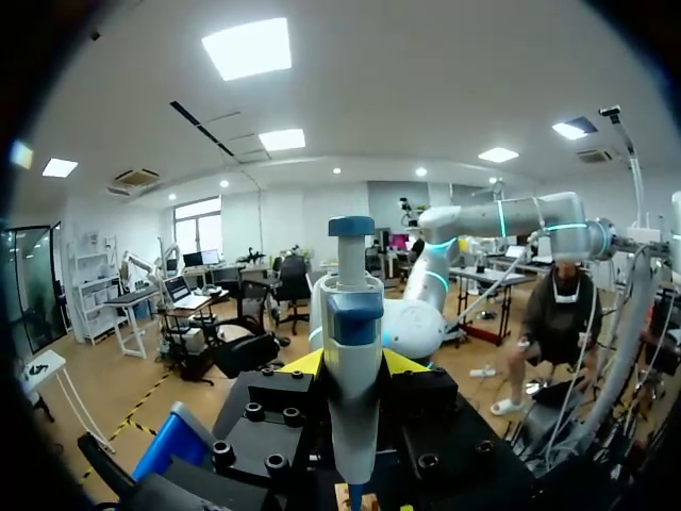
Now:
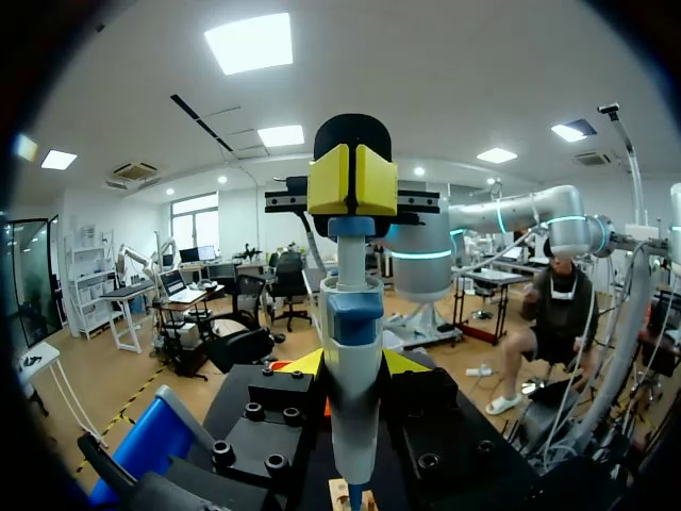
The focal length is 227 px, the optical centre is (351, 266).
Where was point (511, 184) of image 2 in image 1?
[513, 183]
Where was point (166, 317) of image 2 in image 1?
[171, 323]
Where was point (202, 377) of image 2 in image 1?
[208, 382]
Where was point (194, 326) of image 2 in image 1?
[199, 331]
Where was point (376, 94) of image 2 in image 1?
[375, 96]
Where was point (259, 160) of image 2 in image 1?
[260, 164]
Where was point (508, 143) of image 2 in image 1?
[508, 143]
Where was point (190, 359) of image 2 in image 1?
[196, 364]
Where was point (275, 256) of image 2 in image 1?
[278, 259]
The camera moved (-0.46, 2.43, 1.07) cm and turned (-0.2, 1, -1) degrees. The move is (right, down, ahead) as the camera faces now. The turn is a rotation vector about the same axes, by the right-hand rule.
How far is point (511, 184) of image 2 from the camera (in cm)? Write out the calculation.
Same point in image 1: (513, 183)
Lens distortion: too large to triangulate
Estimated depth ≈ 472.6 cm
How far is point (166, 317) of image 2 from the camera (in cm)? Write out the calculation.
Same point in image 1: (171, 323)
Lens distortion: too large to triangulate
Estimated depth ≈ 208.2 cm
